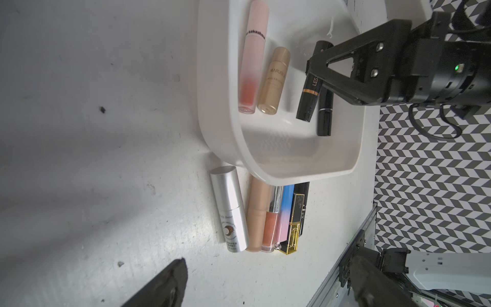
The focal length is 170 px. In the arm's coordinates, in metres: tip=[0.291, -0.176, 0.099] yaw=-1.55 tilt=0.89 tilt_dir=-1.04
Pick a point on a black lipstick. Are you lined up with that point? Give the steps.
Black lipstick: at (308, 101)
Going straight down, the gripper lands at: (192, 220)
Offset right in the picture ≈ 0.119 m
Offset up in the picture ≈ 0.111 m
Picture right, in the arm's axes = (cos(yaw), sin(yaw)) = (cos(-1.55), sin(-1.55)) = (0.021, -1.000)
Picture up, in the arm's axes = (-sin(yaw), cos(yaw)) = (1.000, 0.021)
Move = offset right × picture right + offset up × picture up = 0.119 × (0.021, -1.000) + 0.111 × (1.000, 0.021) = (0.113, -0.117) m
Goal = tip + move = (0.291, -0.176) + (0.113, -0.117) = (0.404, -0.293) m
Distance to move = √(0.113² + (-0.117)²) = 0.163 m
Lined up (within 0.02 m)? 0.163 ≥ 0.02, so no
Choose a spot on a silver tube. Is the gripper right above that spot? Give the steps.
Silver tube: at (231, 210)
Going straight down, the gripper lands at: (192, 220)
Offset right in the picture ≈ 0.026 m
Offset up in the picture ≈ 0.007 m
Picture right, in the arm's axes = (cos(yaw), sin(yaw)) = (cos(-1.55), sin(-1.55)) = (0.021, -1.000)
Picture up, in the arm's axes = (-sin(yaw), cos(yaw)) = (1.000, 0.021)
Move = offset right × picture right + offset up × picture up = 0.026 × (0.021, -1.000) + 0.007 × (1.000, 0.021) = (0.008, -0.026) m
Goal = tip + move = (0.291, -0.176) + (0.008, -0.026) = (0.299, -0.202) m
Distance to move = √(0.008² + (-0.026)²) = 0.027 m
Lined up (within 0.02 m)? 0.027 ≥ 0.02, so no
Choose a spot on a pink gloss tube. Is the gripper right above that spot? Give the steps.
Pink gloss tube: at (252, 61)
Going straight down, the gripper lands at: (192, 220)
Offset right in the picture ≈ 0.056 m
Offset up in the picture ≈ 0.139 m
Picture right, in the arm's axes = (cos(yaw), sin(yaw)) = (cos(-1.55), sin(-1.55)) = (0.021, -1.000)
Picture up, in the arm's axes = (-sin(yaw), cos(yaw)) = (1.000, 0.021)
Move = offset right × picture right + offset up × picture up = 0.056 × (0.021, -1.000) + 0.139 × (1.000, 0.021) = (0.140, -0.053) m
Goal = tip + move = (0.291, -0.176) + (0.140, -0.053) = (0.431, -0.229) m
Distance to move = √(0.140² + (-0.053)²) = 0.150 m
Lined up (within 0.02 m)? 0.150 ≥ 0.02, so no
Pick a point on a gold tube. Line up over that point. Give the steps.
Gold tube: at (273, 80)
Going straight down, the gripper lands at: (192, 220)
Offset right in the picture ≈ 0.085 m
Offset up in the picture ≈ 0.129 m
Picture right, in the arm's axes = (cos(yaw), sin(yaw)) = (cos(-1.55), sin(-1.55)) = (0.021, -1.000)
Picture up, in the arm's axes = (-sin(yaw), cos(yaw)) = (1.000, 0.021)
Move = offset right × picture right + offset up × picture up = 0.085 × (0.021, -1.000) + 0.129 × (1.000, 0.021) = (0.131, -0.082) m
Goal = tip + move = (0.291, -0.176) + (0.131, -0.082) = (0.422, -0.258) m
Distance to move = √(0.131² + (-0.082)²) = 0.155 m
Lined up before moving (within 0.02 m)? 0.155 ≥ 0.02, so no
